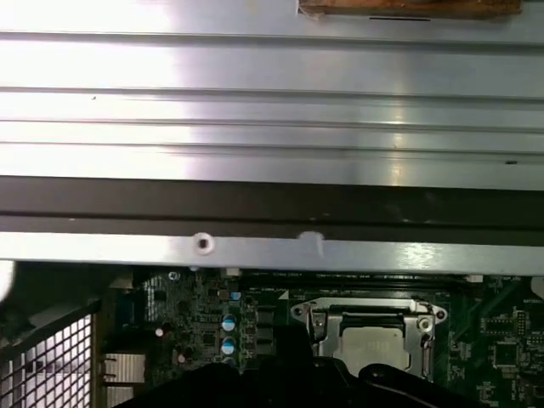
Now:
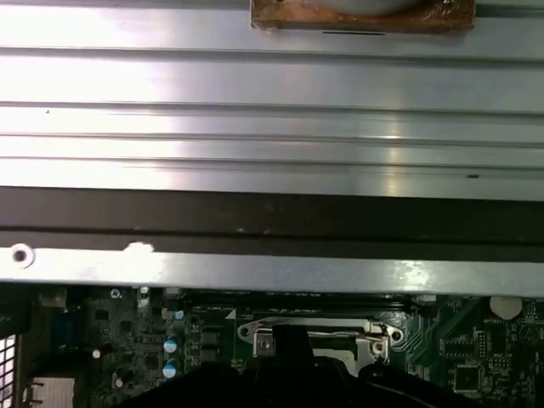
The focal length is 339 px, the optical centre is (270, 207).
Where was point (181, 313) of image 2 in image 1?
[238, 294]
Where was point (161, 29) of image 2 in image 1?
[207, 14]
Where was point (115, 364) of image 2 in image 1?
[174, 341]
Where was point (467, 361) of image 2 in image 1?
[506, 338]
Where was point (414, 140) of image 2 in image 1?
[456, 127]
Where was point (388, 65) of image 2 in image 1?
[433, 51]
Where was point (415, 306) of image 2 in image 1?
[460, 287]
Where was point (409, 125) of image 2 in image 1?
[450, 111]
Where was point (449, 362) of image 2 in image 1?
[489, 339]
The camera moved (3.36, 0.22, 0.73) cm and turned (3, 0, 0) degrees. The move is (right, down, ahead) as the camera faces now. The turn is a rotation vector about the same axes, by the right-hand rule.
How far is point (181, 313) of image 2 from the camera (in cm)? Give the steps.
In image 1: (238, 294)
Lens distortion: small
Without the rotation = (238, 294) rotated by (-3, 0, 0) degrees = (238, 313)
Parallax in x = 238 - 181 = 57 px
Pixels from centre = 238 - 270 = -32 px
Depth = (focal length * move right - pixels from centre * move ahead) / parallax = (339 * 3.36 - (-32) * 0.73) / 57 = (1139.04 - (-23.36)) / 57 = 1162.4 / 57 = 20.4 cm
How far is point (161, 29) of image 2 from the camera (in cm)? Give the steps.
In image 1: (207, 14)
Lens distortion: small
Without the rotation = (207, 14) rotated by (-3, 0, 0) degrees = (209, 37)
Parallax in x = 209 - 161 = 48 px
Pixels from centre = 209 - 270 = -61 px
Depth = (focal length * move right - pixels from centre * move ahead) / parallax = (339 * 3.36 - (-61) * 0.73) / 48 = (1139.04 - (-44.53)) / 48 = 1183.57 / 48 = 24.7 cm
